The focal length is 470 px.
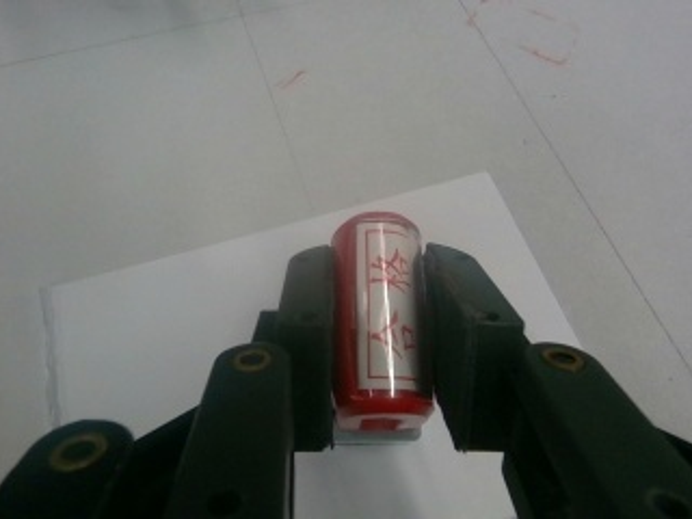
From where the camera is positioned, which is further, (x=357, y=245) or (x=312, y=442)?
(x=357, y=245)

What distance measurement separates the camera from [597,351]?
5.68 inches

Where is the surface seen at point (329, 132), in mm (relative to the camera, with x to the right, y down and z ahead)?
(-6, -47, 174)

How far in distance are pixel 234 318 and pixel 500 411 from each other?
0.291ft

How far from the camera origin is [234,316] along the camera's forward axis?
142 millimetres

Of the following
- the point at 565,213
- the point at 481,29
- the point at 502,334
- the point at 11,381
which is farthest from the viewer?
the point at 481,29

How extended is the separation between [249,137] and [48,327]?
9.1cm

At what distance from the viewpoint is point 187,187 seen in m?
0.16

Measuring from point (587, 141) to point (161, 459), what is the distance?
176 mm

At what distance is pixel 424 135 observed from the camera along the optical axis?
175 millimetres

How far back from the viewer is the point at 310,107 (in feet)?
0.58

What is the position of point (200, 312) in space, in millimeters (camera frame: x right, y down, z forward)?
(-45, 16, 143)

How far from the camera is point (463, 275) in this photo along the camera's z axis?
0.290ft

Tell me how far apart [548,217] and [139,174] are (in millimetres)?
142

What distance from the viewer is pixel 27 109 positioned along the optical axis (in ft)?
0.56

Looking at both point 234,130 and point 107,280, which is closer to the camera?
point 107,280

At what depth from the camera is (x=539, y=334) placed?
5.69 inches

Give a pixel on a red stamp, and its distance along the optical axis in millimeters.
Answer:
(379, 314), 91 millimeters
